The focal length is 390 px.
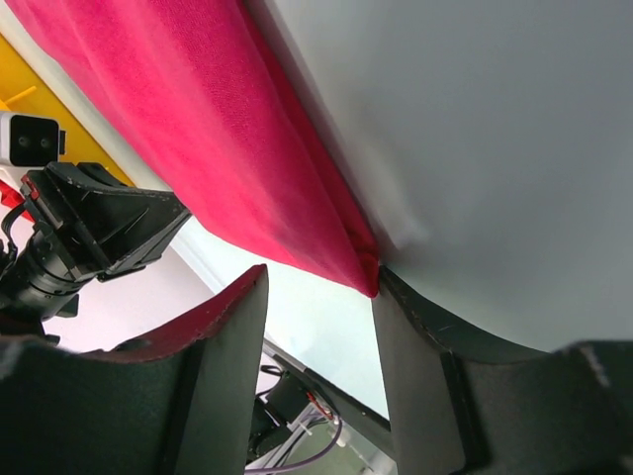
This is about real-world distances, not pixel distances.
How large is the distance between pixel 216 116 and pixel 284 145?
2.8 cm

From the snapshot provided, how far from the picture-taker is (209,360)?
8.1 centimetres

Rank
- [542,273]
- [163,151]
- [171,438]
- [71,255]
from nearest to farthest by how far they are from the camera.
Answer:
[171,438] → [542,273] → [163,151] → [71,255]

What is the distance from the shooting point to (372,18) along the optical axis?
0.273ft

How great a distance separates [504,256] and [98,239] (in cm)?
30.4

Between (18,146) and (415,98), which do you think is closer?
(415,98)

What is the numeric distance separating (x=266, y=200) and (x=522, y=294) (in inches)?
3.61

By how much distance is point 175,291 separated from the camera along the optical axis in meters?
0.863

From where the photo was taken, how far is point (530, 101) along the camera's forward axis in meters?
0.072

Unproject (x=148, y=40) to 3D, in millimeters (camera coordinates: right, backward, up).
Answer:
(-57, -127, 66)

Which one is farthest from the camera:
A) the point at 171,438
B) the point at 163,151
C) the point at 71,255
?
the point at 71,255

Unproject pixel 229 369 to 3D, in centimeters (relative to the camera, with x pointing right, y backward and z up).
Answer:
(-2.4, -10.0, -3.3)

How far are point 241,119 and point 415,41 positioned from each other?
61mm

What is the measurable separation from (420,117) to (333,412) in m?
0.567

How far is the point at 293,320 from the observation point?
14.21 inches

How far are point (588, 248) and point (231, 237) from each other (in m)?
0.179

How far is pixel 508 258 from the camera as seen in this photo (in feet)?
0.341

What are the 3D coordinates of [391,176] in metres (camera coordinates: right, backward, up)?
(0.021, -0.115, 0.019)

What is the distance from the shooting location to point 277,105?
0.113 metres

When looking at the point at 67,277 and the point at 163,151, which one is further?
the point at 67,277

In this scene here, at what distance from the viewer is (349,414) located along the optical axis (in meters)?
0.511

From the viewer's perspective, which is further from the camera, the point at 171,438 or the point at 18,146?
the point at 18,146

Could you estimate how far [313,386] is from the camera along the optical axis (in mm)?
572
